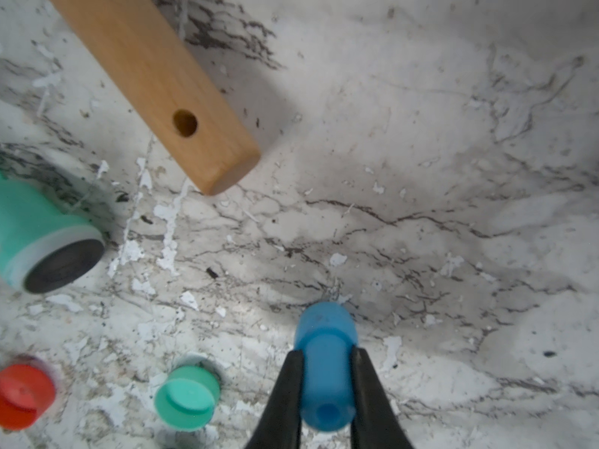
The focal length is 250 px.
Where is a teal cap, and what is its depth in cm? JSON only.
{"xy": [187, 396], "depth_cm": 11.7}
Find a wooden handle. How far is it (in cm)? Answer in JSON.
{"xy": [124, 31], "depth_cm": 6.5}
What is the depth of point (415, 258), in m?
0.107
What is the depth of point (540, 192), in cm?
10.2
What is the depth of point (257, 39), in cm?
8.7
